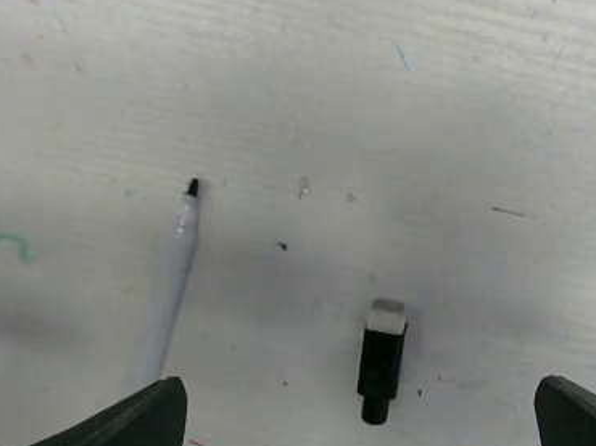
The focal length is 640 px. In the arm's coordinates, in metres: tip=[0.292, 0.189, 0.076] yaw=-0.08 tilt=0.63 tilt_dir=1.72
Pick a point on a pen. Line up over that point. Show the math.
Pen: at (176, 261)
Where the gripper would land: (389, 300)
Gap right in the picture ≈ -0.072 m
Gap up in the picture ≈ 0.010 m
Picture right, in the arm's axes = (cos(yaw), sin(yaw)) = (cos(-0.08), sin(-0.08)) = (0.997, -0.080)
Picture up, in the arm's axes = (-sin(yaw), cos(yaw)) = (0.080, 0.997)
Move = gap right × picture right + gap up × picture up = -0.072 × (0.997, -0.080) + 0.010 × (0.080, 0.997) = (-0.071, 0.016) m
Target = tip + move = (0.292, 0.189) + (-0.071, 0.016) = (0.221, 0.205) m
Length of the move = √((-0.071)² + 0.016²) = 0.073 m
Lined up already (within 0.02 m)? 0.073 ≥ 0.02, so no
